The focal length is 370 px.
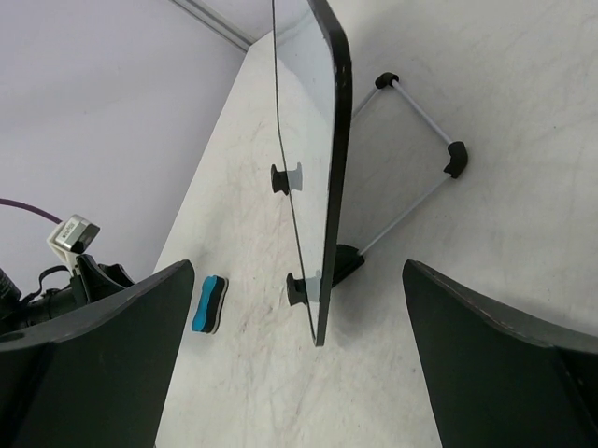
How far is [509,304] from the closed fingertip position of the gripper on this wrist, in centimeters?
12.4

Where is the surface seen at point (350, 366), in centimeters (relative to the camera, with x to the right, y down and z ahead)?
(3.7, 10.0, 26.5)

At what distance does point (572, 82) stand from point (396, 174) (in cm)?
12.4

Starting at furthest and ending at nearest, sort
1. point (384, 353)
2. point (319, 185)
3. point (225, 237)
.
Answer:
point (225, 237), point (384, 353), point (319, 185)

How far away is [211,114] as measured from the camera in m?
0.849

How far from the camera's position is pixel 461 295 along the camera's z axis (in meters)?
0.111

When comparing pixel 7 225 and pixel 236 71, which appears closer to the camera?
pixel 7 225

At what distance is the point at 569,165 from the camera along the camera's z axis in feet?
0.638

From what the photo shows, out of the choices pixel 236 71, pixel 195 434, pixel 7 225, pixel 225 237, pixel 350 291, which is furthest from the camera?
pixel 236 71

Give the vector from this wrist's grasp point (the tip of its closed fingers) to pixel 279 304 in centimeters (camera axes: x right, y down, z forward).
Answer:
(-1.9, 5.8, 21.5)

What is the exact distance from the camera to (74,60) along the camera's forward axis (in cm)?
69.8

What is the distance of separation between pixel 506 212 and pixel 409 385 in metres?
0.119

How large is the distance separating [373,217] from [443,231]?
0.222 feet

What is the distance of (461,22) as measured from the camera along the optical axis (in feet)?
0.989

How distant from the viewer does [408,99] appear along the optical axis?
0.314 meters

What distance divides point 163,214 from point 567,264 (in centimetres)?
78.6

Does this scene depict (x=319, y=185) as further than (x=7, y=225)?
No

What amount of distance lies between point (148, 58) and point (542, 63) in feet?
2.492

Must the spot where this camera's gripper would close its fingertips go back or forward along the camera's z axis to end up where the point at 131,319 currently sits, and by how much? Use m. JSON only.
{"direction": "back", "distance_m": 0.052}

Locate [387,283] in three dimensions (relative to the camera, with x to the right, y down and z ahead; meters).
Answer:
(0.063, 0.039, 0.264)

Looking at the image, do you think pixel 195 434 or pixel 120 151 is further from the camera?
pixel 120 151

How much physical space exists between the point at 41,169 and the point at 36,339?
0.780m

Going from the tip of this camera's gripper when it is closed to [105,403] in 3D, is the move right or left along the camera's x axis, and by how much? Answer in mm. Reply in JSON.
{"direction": "left", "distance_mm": 45}

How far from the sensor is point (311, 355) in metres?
0.302

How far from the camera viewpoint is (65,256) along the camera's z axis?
0.422 meters

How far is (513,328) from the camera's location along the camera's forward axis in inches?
3.37

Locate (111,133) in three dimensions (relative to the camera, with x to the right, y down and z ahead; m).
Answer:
(-0.390, -0.197, 0.750)
